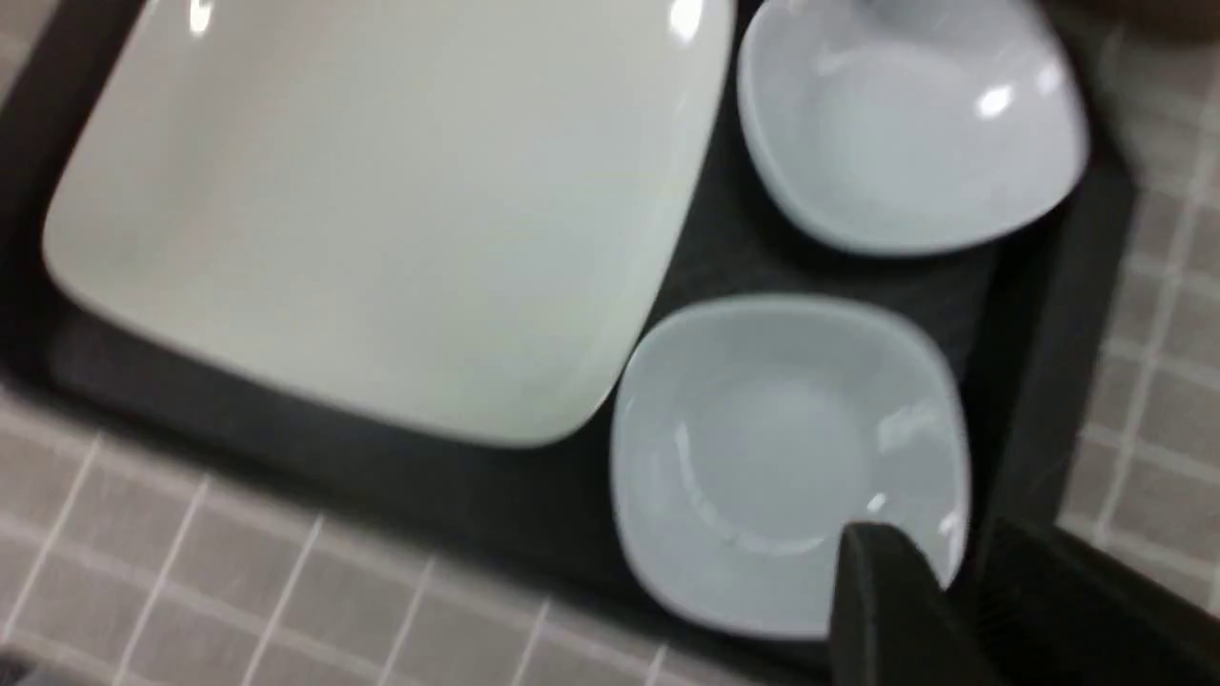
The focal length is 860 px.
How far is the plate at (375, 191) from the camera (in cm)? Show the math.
Physical span ≈ 25.2 cm
Edges: (45, 223), (681, 223)
Span in the image = 681 - 45 = 636 px
Distance from the camera = focal length * physical span / span in the image = 860 * 25.2 / 636 = 34.1 cm
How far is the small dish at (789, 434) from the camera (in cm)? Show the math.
Physical span ≈ 13.4 cm
Edges: (611, 467), (968, 467)
Span in the image = 968 - 611 = 357 px
Distance from the camera = focal length * physical span / span in the image = 860 * 13.4 / 357 = 32.3 cm
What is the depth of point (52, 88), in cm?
35.5
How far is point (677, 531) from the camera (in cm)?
33.5
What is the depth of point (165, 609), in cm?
34.2
